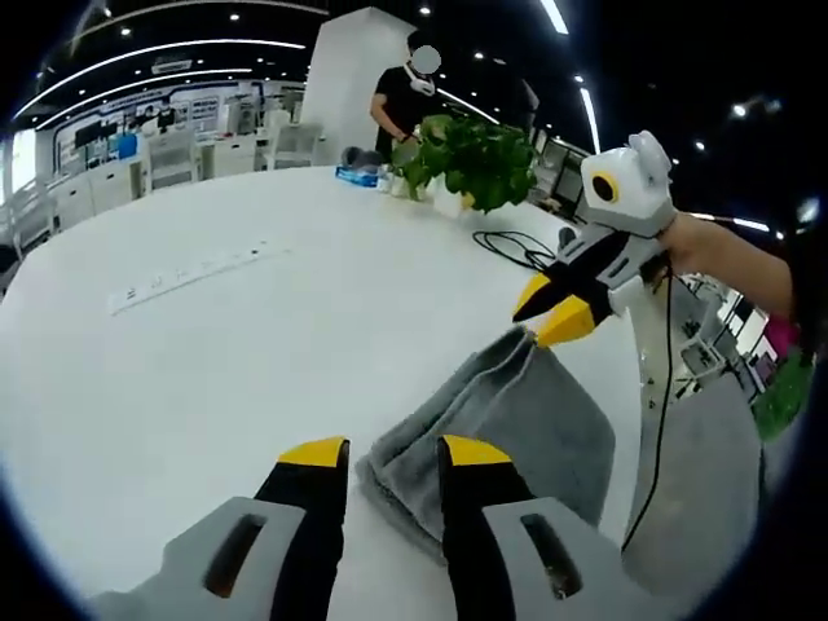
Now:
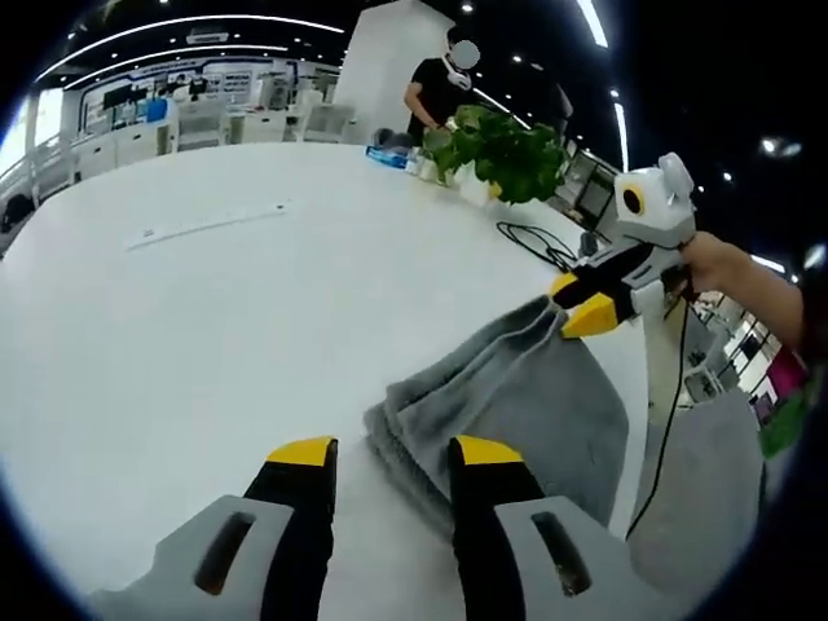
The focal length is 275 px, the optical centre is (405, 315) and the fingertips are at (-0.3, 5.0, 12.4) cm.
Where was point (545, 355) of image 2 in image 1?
[524, 385]
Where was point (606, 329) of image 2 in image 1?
[584, 333]
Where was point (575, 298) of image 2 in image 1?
[548, 301]
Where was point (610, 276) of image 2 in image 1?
[584, 274]
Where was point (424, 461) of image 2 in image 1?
[413, 506]
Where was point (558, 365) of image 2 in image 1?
[538, 394]
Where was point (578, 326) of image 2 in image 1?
[554, 334]
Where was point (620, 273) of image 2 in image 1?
[595, 270]
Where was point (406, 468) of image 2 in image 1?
[397, 511]
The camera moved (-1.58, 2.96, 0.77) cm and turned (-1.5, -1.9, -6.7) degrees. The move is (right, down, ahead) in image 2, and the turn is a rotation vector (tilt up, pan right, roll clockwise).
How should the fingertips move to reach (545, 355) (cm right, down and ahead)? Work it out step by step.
Same point in image 1: (524, 385)
Lens distortion: too large to triangulate
Estimated depth ≈ 19.4 cm
Right of the camera ≈ 10.9 cm
Down from the camera ≈ 3.1 cm
From the fingertips = (right, down, depth) − fingertips = (10.9, 3.1, 19.4) − (-0.3, 5.0, 12.4) = (11.2, -1.9, 7.0) cm
Between the fingers? no
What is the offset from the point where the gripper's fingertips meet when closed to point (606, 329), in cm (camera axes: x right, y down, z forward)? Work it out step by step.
Same point in image 1: (584, 333)
Lens distortion: too large to triangulate
Estimated depth ≈ 18.4 cm
Right of the camera ≈ 16.7 cm
Down from the camera ≈ 1.1 cm
From the fingertips = (right, down, depth) − fingertips = (16.7, 1.1, 18.4) − (-0.3, 5.0, 12.4) = (17.0, -3.9, 6.0) cm
Between the fingers? no
